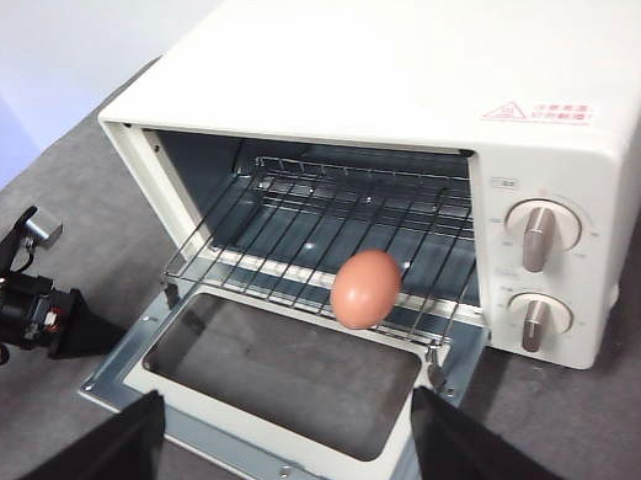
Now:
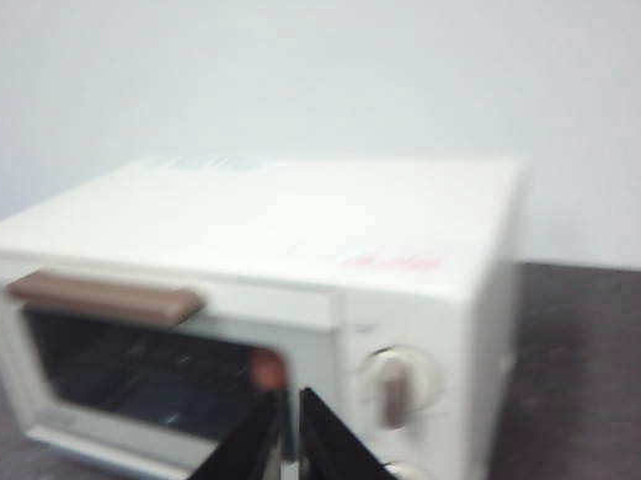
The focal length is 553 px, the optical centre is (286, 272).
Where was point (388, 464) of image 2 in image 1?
[524, 294]
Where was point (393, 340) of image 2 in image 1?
[538, 192]
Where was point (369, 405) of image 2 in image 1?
[512, 248]
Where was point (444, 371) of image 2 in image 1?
[591, 218]
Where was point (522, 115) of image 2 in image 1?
out of view
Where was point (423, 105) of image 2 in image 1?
out of view
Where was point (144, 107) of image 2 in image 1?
out of view
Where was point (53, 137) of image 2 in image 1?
out of view
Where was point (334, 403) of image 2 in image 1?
[472, 245]
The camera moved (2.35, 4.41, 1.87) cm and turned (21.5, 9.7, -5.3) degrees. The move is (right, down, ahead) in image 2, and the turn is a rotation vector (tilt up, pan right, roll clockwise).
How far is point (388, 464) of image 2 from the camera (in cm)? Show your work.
Match in image 1: (524, 294)
Lens distortion: small
Without the rotation = (524, 294) rotated by (-21.5, -9.7, 5.3) degrees = (423, 527)
Disparity in y = 527 - 464 = 63 px
Pixels from centre = 527 - 272 = 255 px
Depth = (focal length * move down - pixels from centre * move ahead) / disparity = (553 * 4.41 - 255 * 1.87) / 63 = (2438.73 - 476.85) / 63 = 1961.88 / 63 = 31.1 cm
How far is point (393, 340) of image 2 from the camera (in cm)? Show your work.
Match in image 1: (538, 192)
Lens distortion: small
Without the rotation = (538, 192) rotated by (-21.5, -9.7, 5.3) degrees = (432, 420)
Disparity in y = 420 - 340 = 80 px
Pixels from centre = 420 - 272 = 148 px
Depth = (focal length * move down - pixels from centre * move ahead) / disparity = (553 * 4.41 - 148 * 1.87) / 80 = (2438.73 - 276.76) / 80 = 2161.97 / 80 = 27.0 cm
